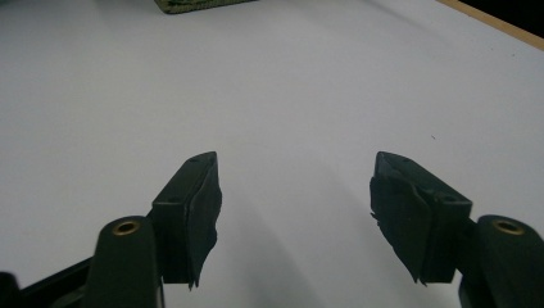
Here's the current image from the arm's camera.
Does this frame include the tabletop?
Yes
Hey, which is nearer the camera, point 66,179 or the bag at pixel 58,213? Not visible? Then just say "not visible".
not visible
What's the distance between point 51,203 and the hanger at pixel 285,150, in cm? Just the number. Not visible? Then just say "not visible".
not visible
